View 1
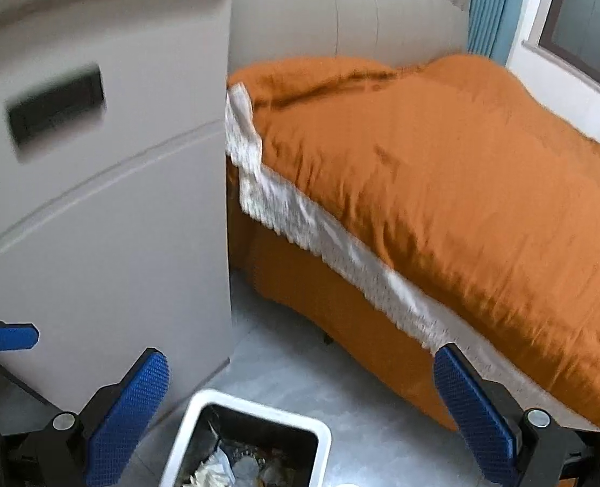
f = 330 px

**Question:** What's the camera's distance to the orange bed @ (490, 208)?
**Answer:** 47.7 centimeters

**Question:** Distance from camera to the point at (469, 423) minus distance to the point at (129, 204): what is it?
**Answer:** -20.0 centimeters

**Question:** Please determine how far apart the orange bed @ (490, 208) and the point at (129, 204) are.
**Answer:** 51.1 centimeters

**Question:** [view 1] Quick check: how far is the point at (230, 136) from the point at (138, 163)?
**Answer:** 27.8 centimeters

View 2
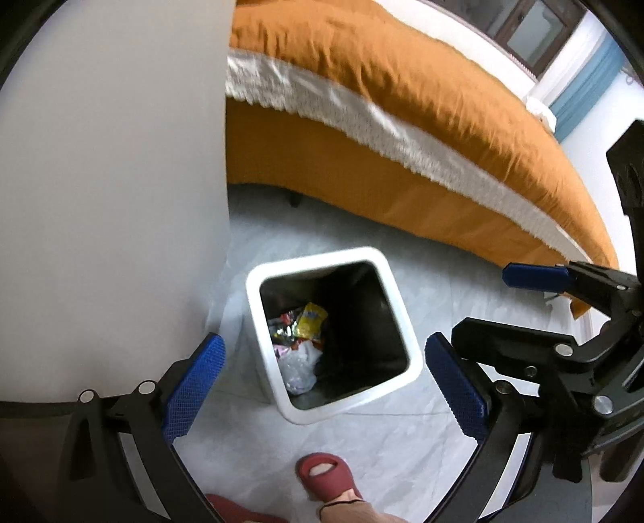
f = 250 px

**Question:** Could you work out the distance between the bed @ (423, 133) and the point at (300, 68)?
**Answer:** 24.3 centimeters

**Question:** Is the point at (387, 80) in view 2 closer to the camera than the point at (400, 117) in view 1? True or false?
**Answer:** True

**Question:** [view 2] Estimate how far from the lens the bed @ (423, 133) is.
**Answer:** 37.7 centimeters

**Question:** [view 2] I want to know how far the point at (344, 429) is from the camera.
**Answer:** 51.3 centimeters

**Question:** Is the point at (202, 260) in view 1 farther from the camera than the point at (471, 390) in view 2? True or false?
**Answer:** True

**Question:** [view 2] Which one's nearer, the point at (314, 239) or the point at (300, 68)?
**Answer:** The point at (300, 68)

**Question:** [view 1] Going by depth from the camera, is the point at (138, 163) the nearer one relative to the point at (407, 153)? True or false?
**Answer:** True

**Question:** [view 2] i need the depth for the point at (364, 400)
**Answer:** 28.1 centimeters

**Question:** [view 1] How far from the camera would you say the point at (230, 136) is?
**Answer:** 51.9 centimeters

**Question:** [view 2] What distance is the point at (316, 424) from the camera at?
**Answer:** 50.5 centimeters

